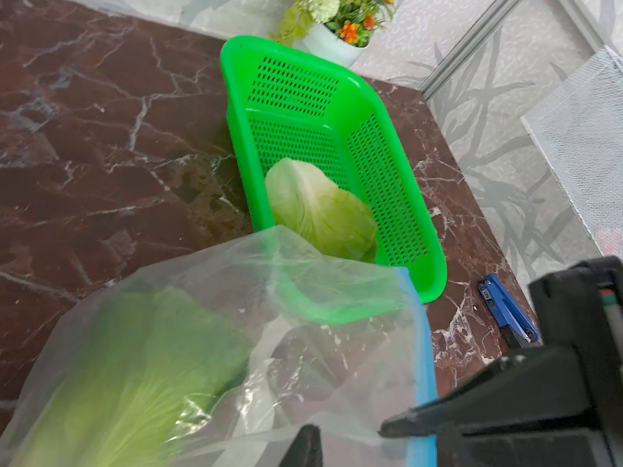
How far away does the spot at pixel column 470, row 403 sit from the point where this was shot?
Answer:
12.8 centimetres.
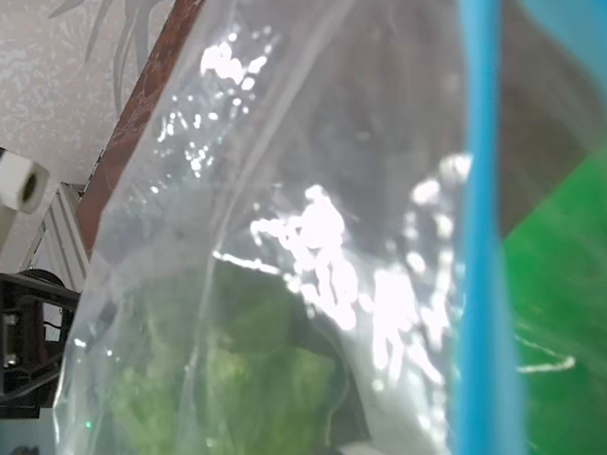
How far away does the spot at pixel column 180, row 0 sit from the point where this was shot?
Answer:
51.3 centimetres.
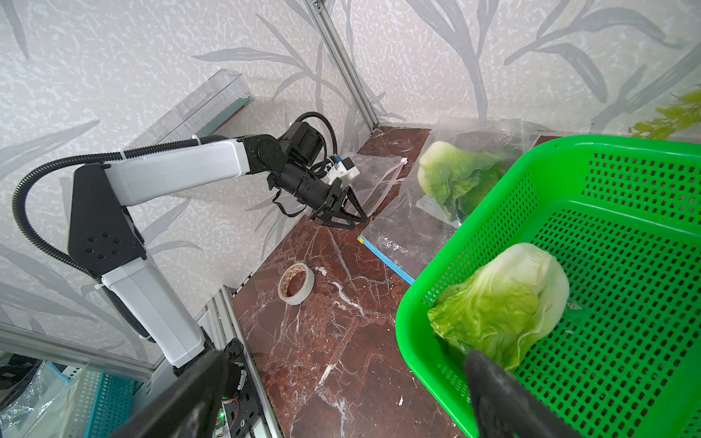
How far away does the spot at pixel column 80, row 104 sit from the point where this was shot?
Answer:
50.2 centimetres.
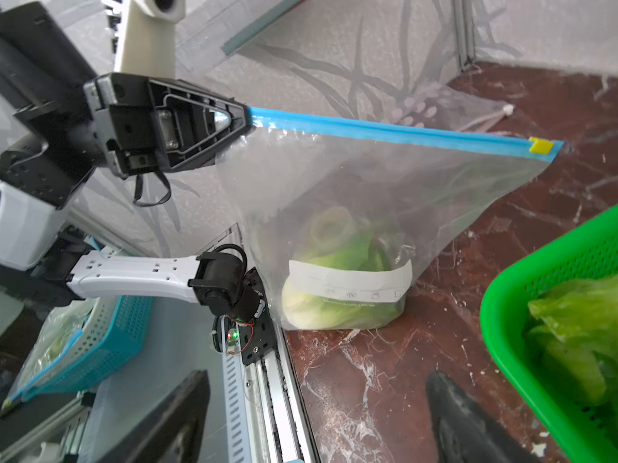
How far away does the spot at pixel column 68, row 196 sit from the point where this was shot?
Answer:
27.4 centimetres.
